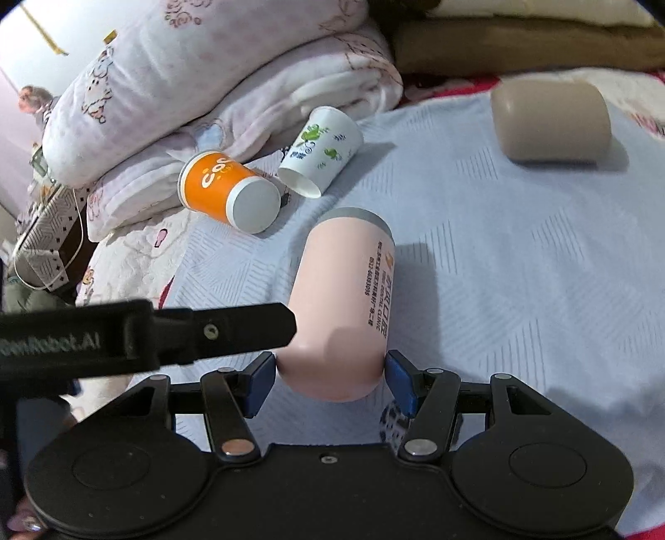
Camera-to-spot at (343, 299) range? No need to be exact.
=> It's about 14 cm away.
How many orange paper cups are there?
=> One
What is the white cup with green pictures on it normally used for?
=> Holding drinks
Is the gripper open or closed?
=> The gripper is open.
